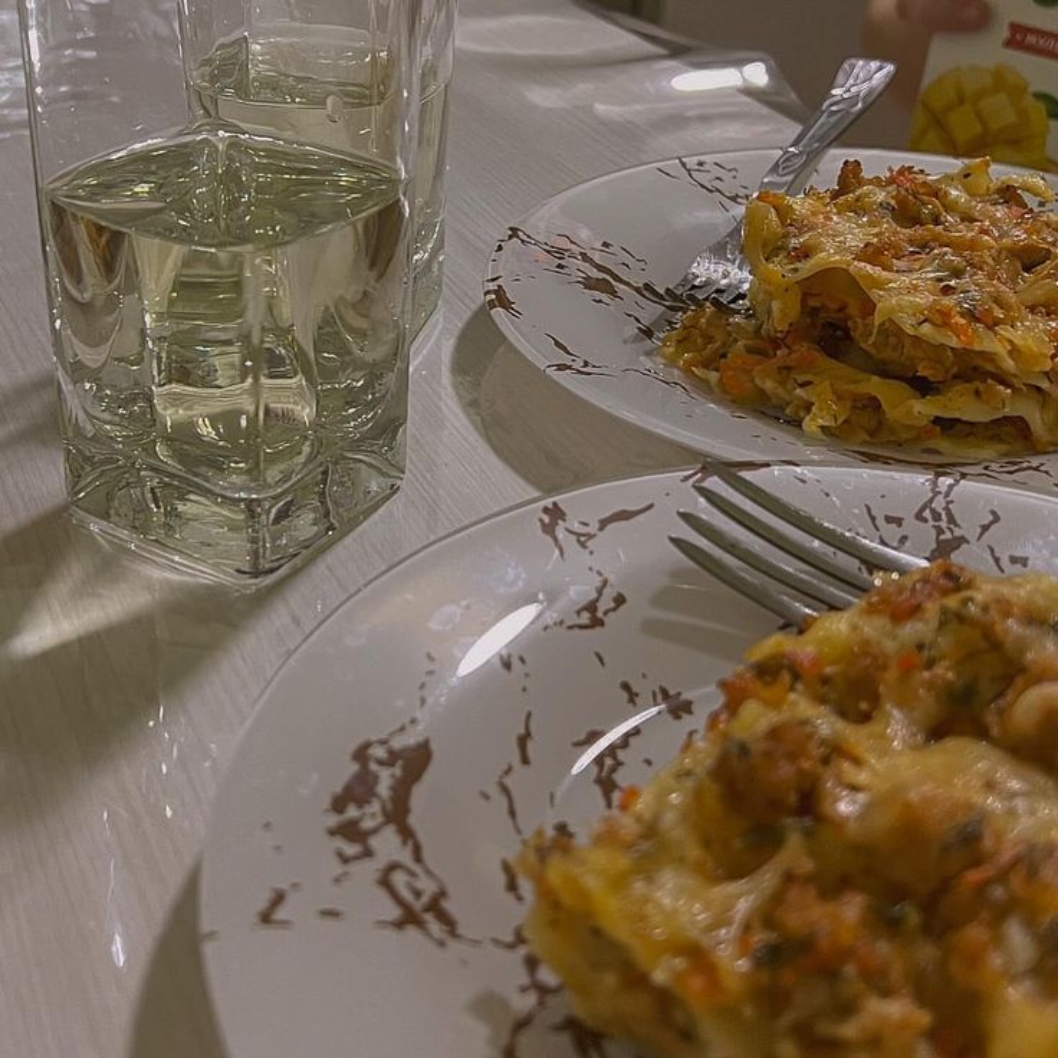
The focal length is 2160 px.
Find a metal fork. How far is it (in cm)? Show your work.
Pixel: (787, 178)
Opposite edges: (692, 302), (876, 61)
Size in pixels = sqrt((876 - 692)^2 + (302 - 61)^2) = 303 px
Real size: about 14.0 cm
Depth = focal length * real size / size in pixels = 2160 * 14.0 / 303 = 99.8 cm
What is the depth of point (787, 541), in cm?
68.6
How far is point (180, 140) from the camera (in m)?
0.723
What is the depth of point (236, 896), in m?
0.564
